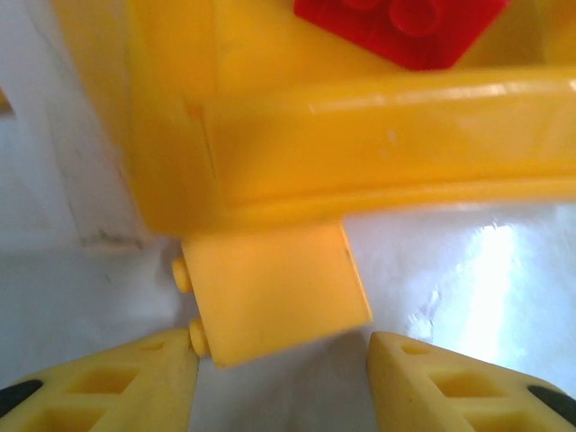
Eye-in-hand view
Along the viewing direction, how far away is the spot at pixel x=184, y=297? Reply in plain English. The distance between the lens and the spot at pixel x=184, y=297 is 9.7 centimeters.
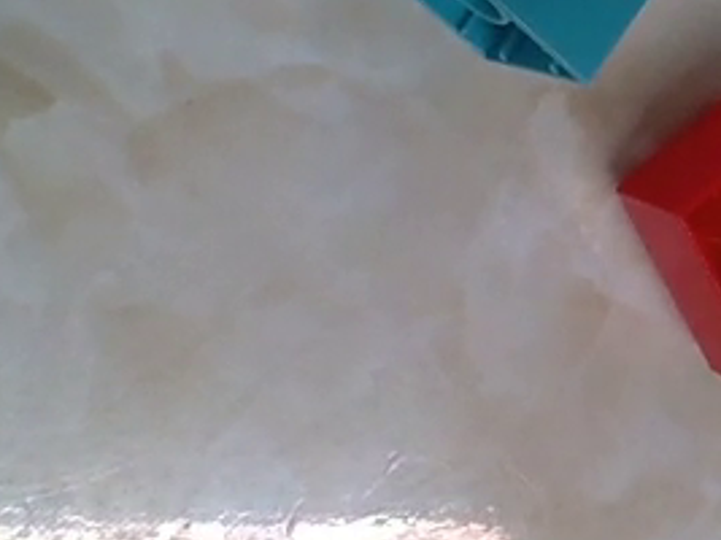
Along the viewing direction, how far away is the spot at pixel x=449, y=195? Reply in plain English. The distance between the lens and the spot at pixel x=449, y=195 is 18.4 centimeters.
